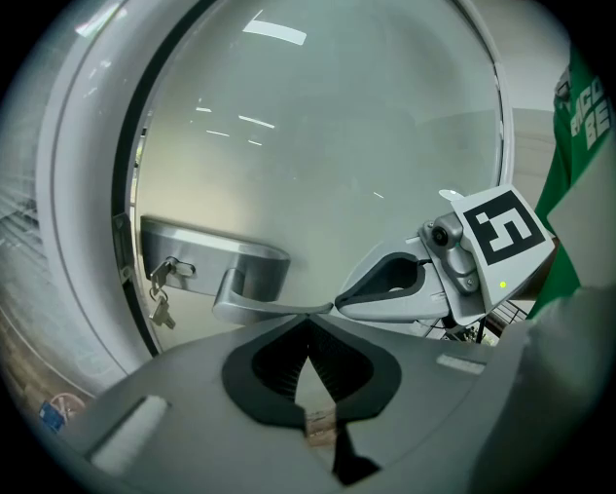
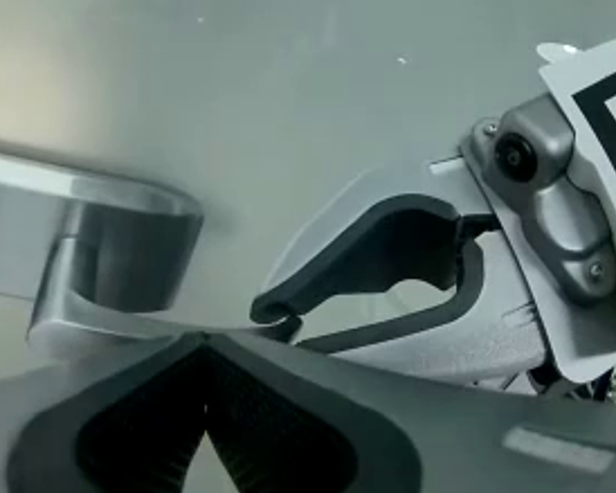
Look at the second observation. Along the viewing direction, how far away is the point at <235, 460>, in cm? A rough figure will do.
10 centimeters

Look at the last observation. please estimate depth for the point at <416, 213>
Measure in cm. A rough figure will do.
14 centimeters

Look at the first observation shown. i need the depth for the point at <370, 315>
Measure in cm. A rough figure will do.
12 centimeters

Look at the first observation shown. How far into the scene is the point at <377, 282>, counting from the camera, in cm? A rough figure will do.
15 centimeters

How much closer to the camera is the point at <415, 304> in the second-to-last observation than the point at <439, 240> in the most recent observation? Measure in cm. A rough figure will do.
4 centimeters

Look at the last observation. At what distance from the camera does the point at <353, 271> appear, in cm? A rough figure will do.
15 centimeters

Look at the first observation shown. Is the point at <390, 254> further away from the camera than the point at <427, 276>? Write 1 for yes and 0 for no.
1

